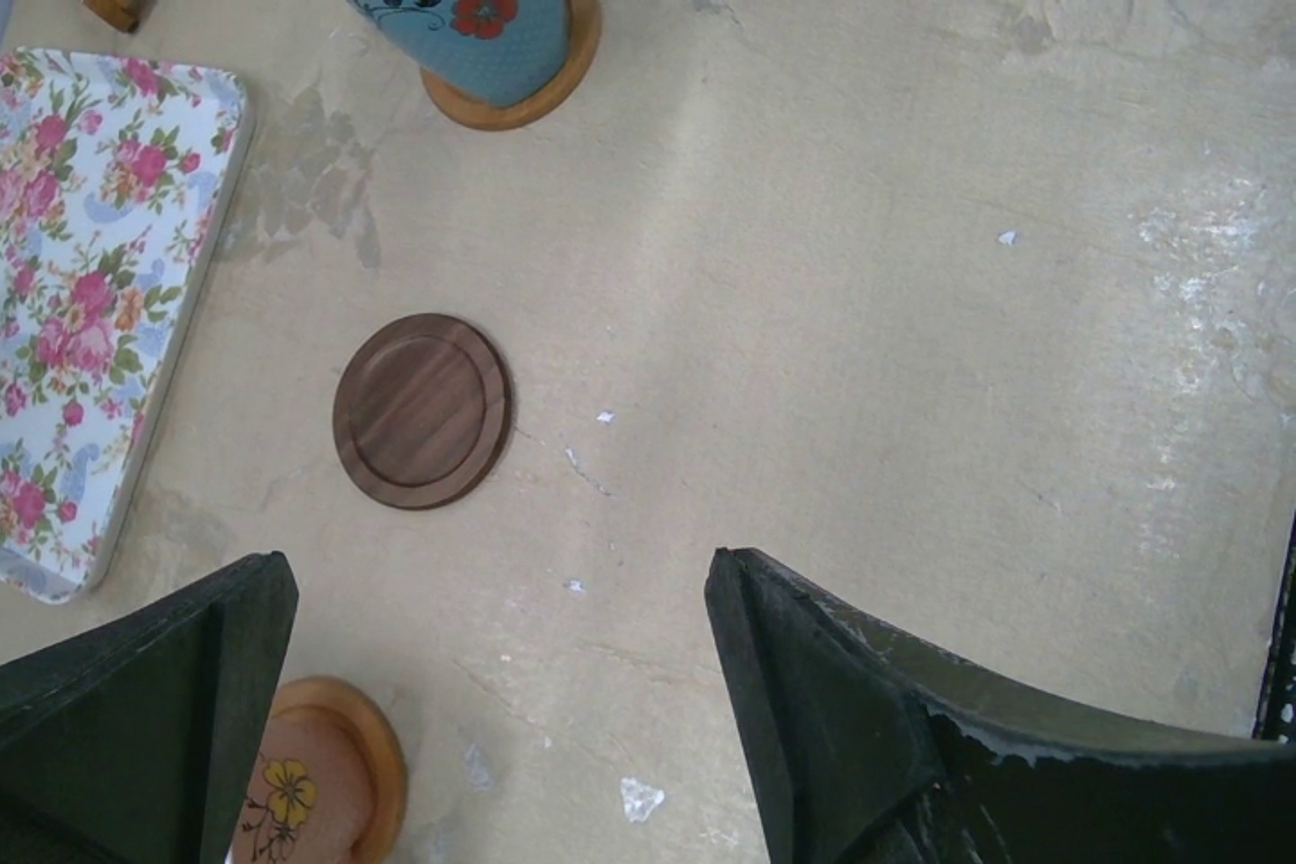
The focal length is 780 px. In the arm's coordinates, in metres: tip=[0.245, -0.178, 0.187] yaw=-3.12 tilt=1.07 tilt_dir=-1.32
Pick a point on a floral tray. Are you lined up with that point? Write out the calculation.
Floral tray: pixel (63, 270)
Spot straight below the gripper: (686, 583)
Gap right in the picture ~ -0.353 m
Gap up in the picture ~ 0.178 m
Picture right, in the arm's axes = (cos(yaw), sin(yaw)) = (cos(-3.12), sin(-3.12)) = (-1.000, -0.022)
Picture up, in the arm's axes = (-sin(yaw), cos(yaw)) = (0.022, -1.000)
Move = gap right * picture right + gap up * picture up = -0.353 * (-1.000, -0.022) + 0.178 * (0.022, -1.000) = (0.357, -0.170) m
New position = tip + move = (0.245, -0.178) + (0.357, -0.170) = (0.602, -0.348) m
Length of the move = sqrt(0.357**2 + (-0.170)**2) = 0.395 m
Lined up (within 0.02 m)? 0.395 >= 0.02, so no
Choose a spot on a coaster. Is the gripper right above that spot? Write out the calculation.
Coaster: pixel (423, 391)
Spot straight below the gripper: (686, 583)
Gap right in the picture ~ -0.114 m
Gap up in the picture ~ 0.085 m
Picture right, in the arm's axes = (cos(yaw), sin(yaw)) = (cos(-3.12), sin(-3.12)) = (-1.000, -0.022)
Picture up, in the arm's axes = (-sin(yaw), cos(yaw)) = (0.022, -1.000)
Move = gap right * picture right + gap up * picture up = -0.114 * (-1.000, -0.022) + 0.085 * (0.022, -1.000) = (0.116, -0.082) m
New position = tip + move = (0.245, -0.178) + (0.116, -0.082) = (0.361, -0.260) m
Length of the move = sqrt(0.116**2 + (-0.082)**2) = 0.142 m
Lined up (within 0.02 m)? 0.142 >= 0.02, so no
